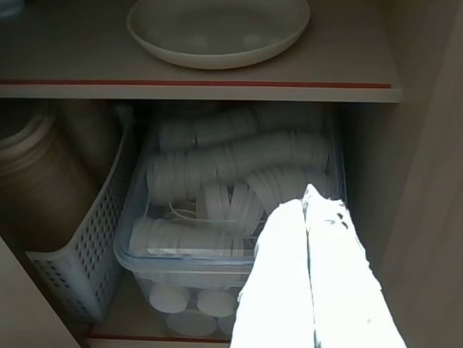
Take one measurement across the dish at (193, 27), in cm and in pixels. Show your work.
Actual span ≈ 19.6 cm
Edges: (127, 27), (305, 27)
Span in pixels = 305 − 127 = 178 px
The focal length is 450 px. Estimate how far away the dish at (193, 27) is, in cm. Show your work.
Distance = focal length × actual span / span in pixels = 450 × 19.6 / 178 = 49.6 cm
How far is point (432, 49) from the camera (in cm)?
33.0
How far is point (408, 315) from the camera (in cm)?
39.6
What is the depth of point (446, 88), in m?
0.302
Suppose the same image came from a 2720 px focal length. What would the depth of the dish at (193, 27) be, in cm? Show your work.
Distance = focal length × actual span / span in pixels = 2720 × 19.6 / 178 = 299.5 cm
